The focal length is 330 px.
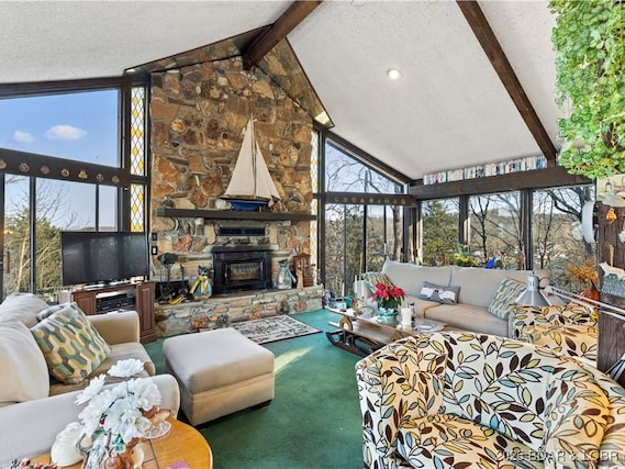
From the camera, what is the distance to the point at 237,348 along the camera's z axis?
263cm

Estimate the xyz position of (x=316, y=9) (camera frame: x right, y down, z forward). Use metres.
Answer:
(0.05, -2.79, 4.07)

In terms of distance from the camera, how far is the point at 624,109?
1.25 metres

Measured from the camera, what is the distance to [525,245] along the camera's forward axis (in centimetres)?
574

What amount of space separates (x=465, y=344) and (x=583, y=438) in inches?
27.8

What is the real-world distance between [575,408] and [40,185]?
4.78m

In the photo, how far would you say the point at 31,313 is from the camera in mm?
2209

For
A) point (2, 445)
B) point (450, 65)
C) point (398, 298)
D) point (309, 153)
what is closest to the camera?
point (2, 445)

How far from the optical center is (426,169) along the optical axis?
6.92 metres

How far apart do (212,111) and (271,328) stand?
347cm

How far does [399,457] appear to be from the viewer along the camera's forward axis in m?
1.62

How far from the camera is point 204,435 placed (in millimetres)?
2272

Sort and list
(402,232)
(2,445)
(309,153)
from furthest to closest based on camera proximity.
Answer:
(402,232) > (309,153) > (2,445)

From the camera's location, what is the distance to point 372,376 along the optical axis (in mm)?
1684

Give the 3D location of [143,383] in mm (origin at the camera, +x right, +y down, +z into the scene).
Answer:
(-622, 548, 1182)

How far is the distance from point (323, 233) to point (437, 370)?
483cm

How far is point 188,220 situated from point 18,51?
2.61 metres

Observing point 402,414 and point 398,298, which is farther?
point 398,298

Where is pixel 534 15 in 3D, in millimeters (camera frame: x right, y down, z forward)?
(2224, -2197, 3383)

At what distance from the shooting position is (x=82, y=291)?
11.6 feet

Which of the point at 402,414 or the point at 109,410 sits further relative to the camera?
the point at 402,414

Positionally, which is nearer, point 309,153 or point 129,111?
point 129,111

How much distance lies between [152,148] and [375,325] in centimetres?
380
